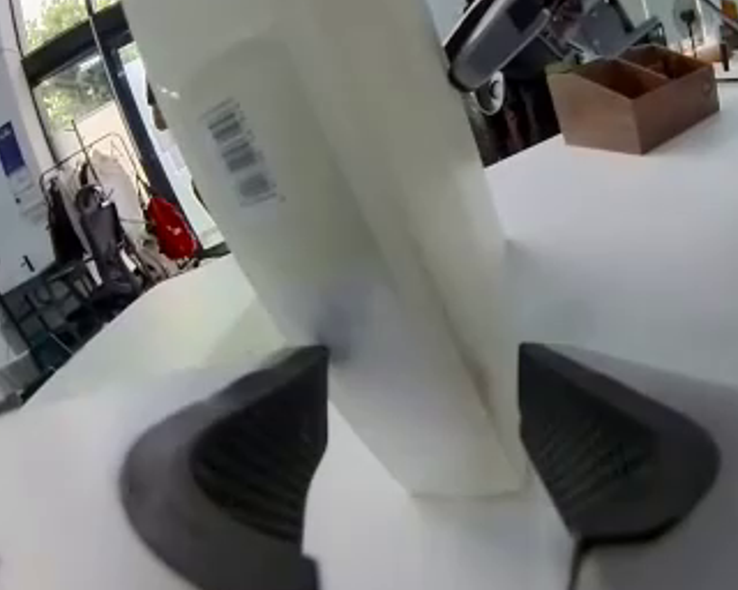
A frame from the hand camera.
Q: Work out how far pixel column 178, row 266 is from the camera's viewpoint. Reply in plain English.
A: The distance between the lens and pixel column 178, row 266 is 317.5cm.
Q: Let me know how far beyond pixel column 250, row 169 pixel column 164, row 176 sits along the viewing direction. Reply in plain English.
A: The depth gap between pixel column 250, row 169 and the farther pixel column 164, row 176 is 300.9cm.
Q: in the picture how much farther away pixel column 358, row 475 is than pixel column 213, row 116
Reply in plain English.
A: The depth gap between pixel column 213, row 116 and the farther pixel column 358, row 475 is 13.2cm.
